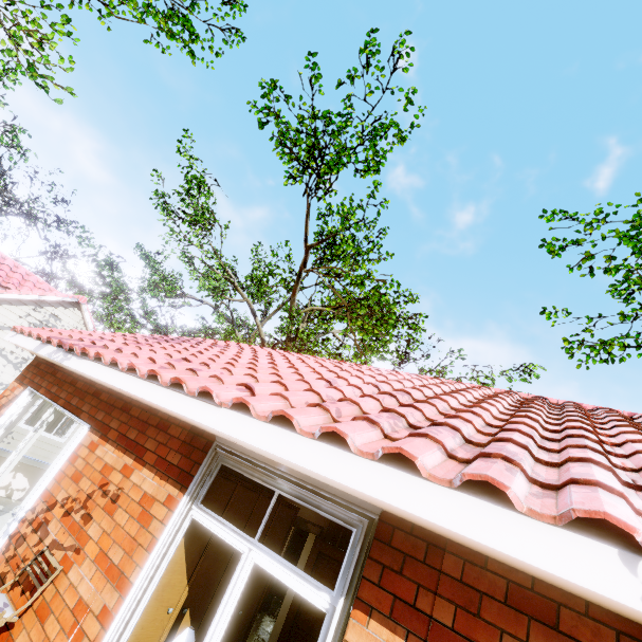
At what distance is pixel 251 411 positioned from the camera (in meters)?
2.96

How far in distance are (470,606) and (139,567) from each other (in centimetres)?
297

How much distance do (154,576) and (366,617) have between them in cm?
209

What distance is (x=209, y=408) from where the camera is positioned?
3258 millimetres

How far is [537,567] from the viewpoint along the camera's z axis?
165cm

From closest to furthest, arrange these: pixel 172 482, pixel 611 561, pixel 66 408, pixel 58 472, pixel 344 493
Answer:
pixel 611 561 → pixel 344 493 → pixel 172 482 → pixel 58 472 → pixel 66 408

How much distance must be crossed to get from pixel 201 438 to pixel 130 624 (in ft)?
5.34

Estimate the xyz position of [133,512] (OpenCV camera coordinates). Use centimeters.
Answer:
(-204, 209, 371)

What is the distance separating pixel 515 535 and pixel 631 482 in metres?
1.26

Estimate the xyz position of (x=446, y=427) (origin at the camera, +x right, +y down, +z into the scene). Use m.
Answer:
(1.09, 0.93, 2.96)

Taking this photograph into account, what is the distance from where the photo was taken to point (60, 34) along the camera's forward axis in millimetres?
6721

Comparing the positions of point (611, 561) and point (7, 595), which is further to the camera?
point (7, 595)

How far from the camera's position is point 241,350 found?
817 centimetres

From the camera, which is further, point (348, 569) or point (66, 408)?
point (66, 408)

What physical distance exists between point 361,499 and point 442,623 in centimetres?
86

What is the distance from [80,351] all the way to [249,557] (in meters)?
4.08

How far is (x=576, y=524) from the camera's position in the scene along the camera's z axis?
177cm

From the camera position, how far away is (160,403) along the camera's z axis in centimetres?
364

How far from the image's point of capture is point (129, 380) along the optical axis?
13.7 ft

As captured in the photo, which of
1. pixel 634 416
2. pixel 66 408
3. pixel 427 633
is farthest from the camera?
pixel 634 416

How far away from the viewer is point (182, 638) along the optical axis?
3.05 metres

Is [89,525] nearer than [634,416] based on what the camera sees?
Yes

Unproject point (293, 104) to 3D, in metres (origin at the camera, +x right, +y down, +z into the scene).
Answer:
(-0.75, -5.88, 9.07)
